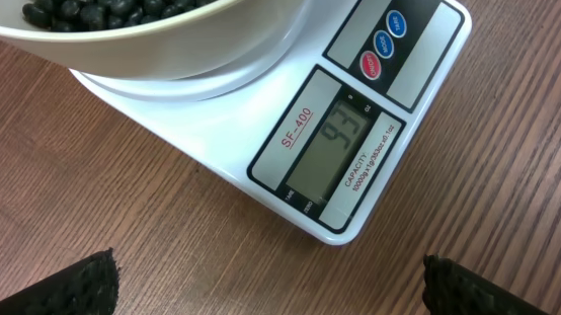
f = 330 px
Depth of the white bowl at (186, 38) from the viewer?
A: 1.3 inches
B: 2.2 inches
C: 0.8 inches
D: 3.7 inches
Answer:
D: 3.7 inches
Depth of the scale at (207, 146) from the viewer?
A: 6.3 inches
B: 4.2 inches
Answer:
A: 6.3 inches
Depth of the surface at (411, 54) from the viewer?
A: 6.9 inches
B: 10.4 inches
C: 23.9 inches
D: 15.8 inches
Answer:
A: 6.9 inches
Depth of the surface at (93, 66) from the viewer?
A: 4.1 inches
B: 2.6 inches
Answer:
A: 4.1 inches
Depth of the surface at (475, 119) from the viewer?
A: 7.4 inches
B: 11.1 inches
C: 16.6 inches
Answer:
A: 7.4 inches
